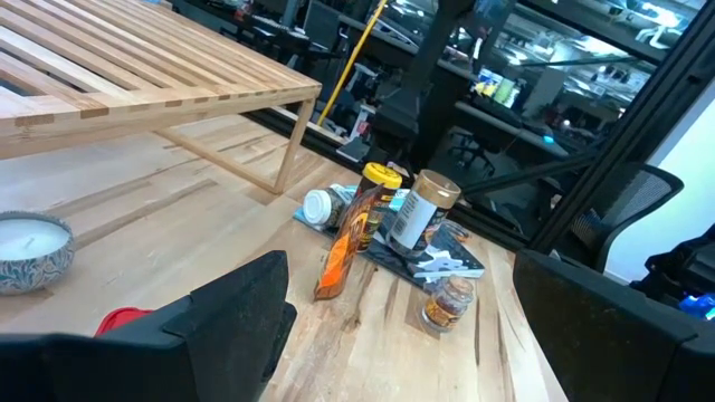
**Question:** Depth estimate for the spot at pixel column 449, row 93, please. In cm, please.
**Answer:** about 100 cm

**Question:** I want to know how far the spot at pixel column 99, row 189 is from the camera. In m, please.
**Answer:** about 0.38 m

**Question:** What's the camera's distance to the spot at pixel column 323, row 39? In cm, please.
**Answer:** about 229 cm

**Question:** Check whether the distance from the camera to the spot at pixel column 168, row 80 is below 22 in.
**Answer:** yes

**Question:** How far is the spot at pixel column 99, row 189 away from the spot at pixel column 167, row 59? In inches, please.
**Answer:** about 7 in

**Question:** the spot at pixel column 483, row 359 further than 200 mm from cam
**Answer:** yes

